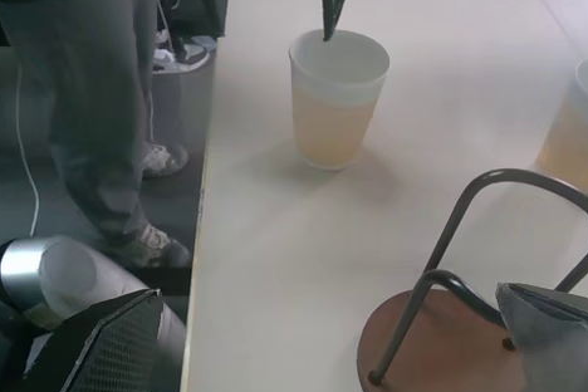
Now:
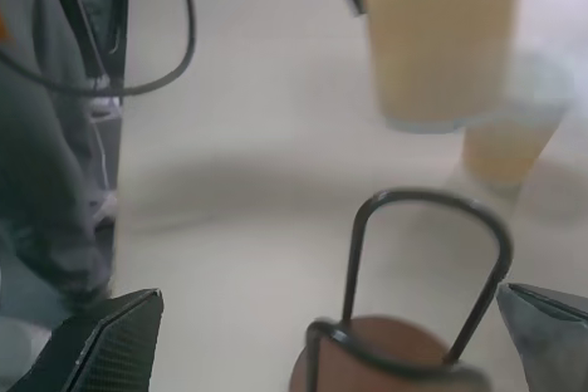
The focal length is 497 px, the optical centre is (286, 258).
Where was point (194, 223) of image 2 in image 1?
[278, 179]
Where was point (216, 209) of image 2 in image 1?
[300, 170]
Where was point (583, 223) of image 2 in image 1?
out of view
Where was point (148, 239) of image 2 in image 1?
[235, 187]
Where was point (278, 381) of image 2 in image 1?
[349, 334]
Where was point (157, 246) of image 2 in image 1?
[243, 196]
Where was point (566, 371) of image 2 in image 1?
on the gripper
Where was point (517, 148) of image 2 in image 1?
out of view
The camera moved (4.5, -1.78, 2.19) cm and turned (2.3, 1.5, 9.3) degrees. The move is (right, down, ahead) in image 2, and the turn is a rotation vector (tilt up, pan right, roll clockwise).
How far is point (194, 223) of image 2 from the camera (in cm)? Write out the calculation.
In image 1: (278, 179)
Lens distortion: small
Without the rotation = (278, 179) rotated by (-2.3, -1.5, -9.3) degrees = (254, 203)
Shift in x = 254 - 194 = 60 px
Pixels from centre = 254 - 286 = -32 px
Depth = (focal length * move right - pixels from centre * move ahead) / shift = (497 * 4.5 - (-32) * 2.19) / 60 = (2236.5 - (-70.08)) / 60 = 2306.58 / 60 = 38.4 cm
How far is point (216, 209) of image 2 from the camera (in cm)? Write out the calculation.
In image 1: (300, 170)
Lens distortion: small
Without the rotation = (300, 170) rotated by (-2.3, -1.5, -9.3) degrees = (274, 190)
Shift in x = 274 - 216 = 58 px
Pixels from centre = 274 - 286 = -12 px
Depth = (focal length * move right - pixels from centre * move ahead) / shift = (497 * 4.5 - (-12) * 2.19) / 58 = (2236.5 - (-26.28)) / 58 = 2262.78 / 58 = 39.0 cm
